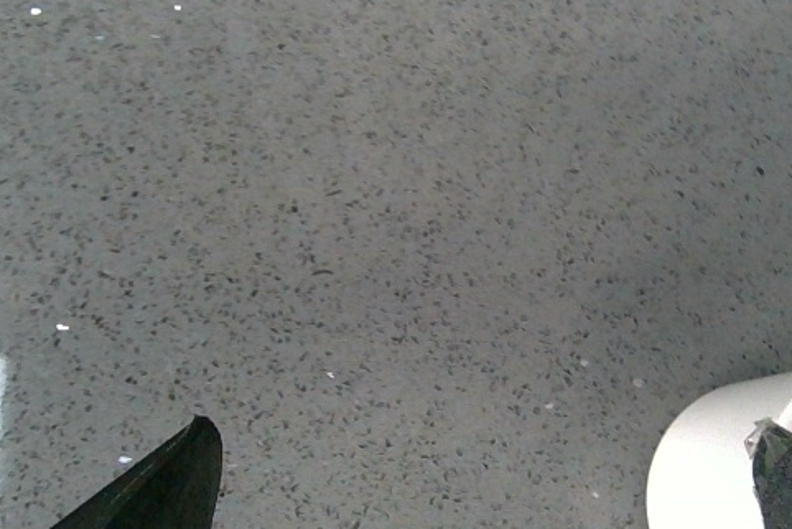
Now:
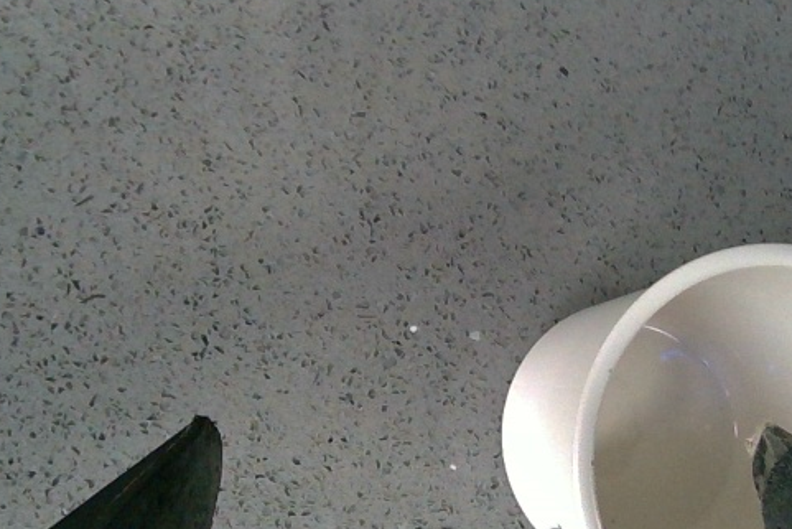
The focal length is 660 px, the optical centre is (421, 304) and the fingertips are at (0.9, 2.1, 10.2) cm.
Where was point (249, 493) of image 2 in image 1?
[413, 470]
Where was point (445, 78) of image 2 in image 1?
[653, 156]
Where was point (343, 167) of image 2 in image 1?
[551, 212]
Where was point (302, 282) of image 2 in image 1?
[494, 299]
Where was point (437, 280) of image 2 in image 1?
[613, 326]
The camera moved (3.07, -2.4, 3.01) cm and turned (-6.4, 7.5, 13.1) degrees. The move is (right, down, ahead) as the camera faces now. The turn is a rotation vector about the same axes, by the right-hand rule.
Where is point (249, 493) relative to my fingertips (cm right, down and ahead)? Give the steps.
In image 1: (413, 470)
Lens distortion: small
Corrected for the turn = (413, 470) rotated by (6.4, -7.5, -13.1) degrees = (357, 402)
Parallax in x = 357 - 249 = 108 px
Pixels from centre = 357 - 421 = -64 px
Depth = (focal length × move right - pixels from centre × move ahead) / parallax = (660 × 3.07 - (-64) × 3.01) / 108 = (2026.2 - (-192.64)) / 108 = 2218.84 / 108 = 20.5 cm
Right of the camera = (x - centre x) × depth / focal length = (249 - 421) × 20.5 / 660 = -5.3 cm
Down from the camera = (y - centre y) × depth / focal length = (493 - 304) × 20.5 / 660 = 5.9 cm
From the fingertips = (right, down, depth) - fingertips = (-5.3, 5.9, 20.5) - (0.9, 2.1, 10.2) = (-6.2, 3.8, 10.3) cm
Would the fingertips close on that exact spot? no
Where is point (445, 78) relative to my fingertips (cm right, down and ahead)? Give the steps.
In image 1: (653, 156)
Lens distortion: small
Corrected for the turn = (653, 156) rotated by (6.4, -7.5, -13.1) degrees = (519, 43)
Parallax in x = 519 - 445 = 74 px
Pixels from centre = 519 - 421 = 98 px
Depth = (focal length × move right - pixels from centre × move ahead) / parallax = (660 × 3.07 - 98 × 3.01) / 74 = (2026.2 - 294.98) / 74 = 1731.22 / 74 = 23.4 cm
Right of the camera = (x - centre x) × depth / focal length = (445 - 421) × 23.4 / 660 = 0.9 cm
Down from the camera = (y - centre y) × depth / focal length = (78 - 304) × 23.4 / 660 = -8.0 cm
From the fingertips = (right, down, depth) - fingertips = (0.9, -8.0, 23.4) - (0.9, 2.1, 10.2) = (0.0, -10.1, 13.2) cm
Would the fingertips close on that exact spot? no
